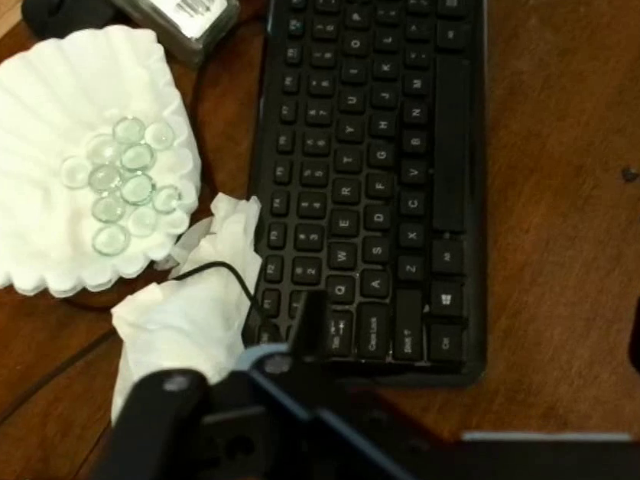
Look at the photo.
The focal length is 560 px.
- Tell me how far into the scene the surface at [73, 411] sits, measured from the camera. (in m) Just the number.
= 0.324
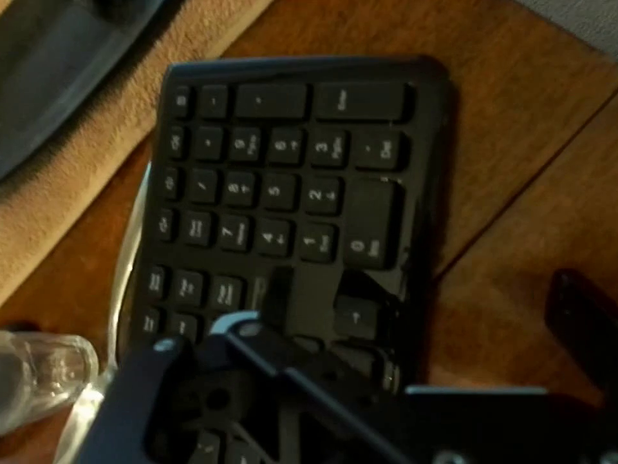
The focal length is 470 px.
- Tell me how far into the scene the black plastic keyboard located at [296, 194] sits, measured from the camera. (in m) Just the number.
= 0.187
